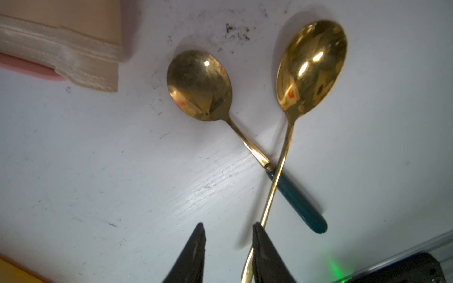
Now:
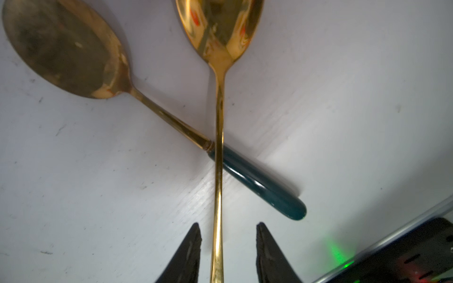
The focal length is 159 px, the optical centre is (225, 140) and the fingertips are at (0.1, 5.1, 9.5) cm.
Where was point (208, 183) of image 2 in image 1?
[255, 193]
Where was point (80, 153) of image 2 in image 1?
[171, 154]
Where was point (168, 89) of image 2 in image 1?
[250, 122]
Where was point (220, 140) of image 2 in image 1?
[280, 164]
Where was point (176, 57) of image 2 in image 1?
[263, 103]
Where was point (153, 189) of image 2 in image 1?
[214, 190]
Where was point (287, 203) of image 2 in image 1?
[315, 219]
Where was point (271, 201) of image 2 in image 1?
[303, 215]
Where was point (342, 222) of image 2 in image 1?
[348, 242]
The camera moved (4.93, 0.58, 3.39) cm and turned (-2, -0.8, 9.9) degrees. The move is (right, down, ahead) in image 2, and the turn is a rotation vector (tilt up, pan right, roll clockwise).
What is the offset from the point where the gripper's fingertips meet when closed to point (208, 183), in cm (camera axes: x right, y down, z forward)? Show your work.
Match in image 1: (255, 193)
Lens distortion: small
Corrected for the turn = (255, 193) rotated by (2, 0.8, -9.9) degrees = (265, 181)
Parallax in x = 265 - 208 = 57 px
Pixels from centre = 265 - 225 = 40 px
Depth = (focal length * move right - pixels from centre * move ahead) / parallax = (159 * 4.93 - 40 * 3.39) / 57 = (783.87 - 135.6) / 57 = 648.27 / 57 = 11.4 cm
Right of the camera ~ -1.2 cm
Down from the camera ~ 2.9 cm
Offset = (right, down, depth) - fingertips = (-1.2, 2.9, 11.4) - (0.1, 5.1, 9.5) = (-1.3, -2.2, 1.9) cm
Between the fingers? no
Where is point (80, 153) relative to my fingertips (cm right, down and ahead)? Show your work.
Match in image 1: (171, 154)
Lens distortion: small
Corrected for the turn = (171, 154) rotated by (2, 0.8, -9.9) degrees = (176, 157)
Parallax in x = 176 - 80 = 96 px
Pixels from centre = 176 - 225 = -49 px
Depth = (focal length * move right - pixels from centre * move ahead) / parallax = (159 * 4.93 - (-49) * 3.39) / 96 = (783.87 - (-166.11)) / 96 = 949.98 / 96 = 9.9 cm
Right of the camera = (x - centre x) * depth / focal length = (80 - 225) * 9.9 / 159 = -9.0 cm
Down from the camera = (y - centre y) * depth / focal length = (153 - 140) * 9.9 / 159 = 0.8 cm
Offset = (right, down, depth) - fingertips = (-9.0, 0.8, 9.9) - (0.1, 5.1, 9.5) = (-9.1, -4.3, 0.4) cm
Between the fingers? no
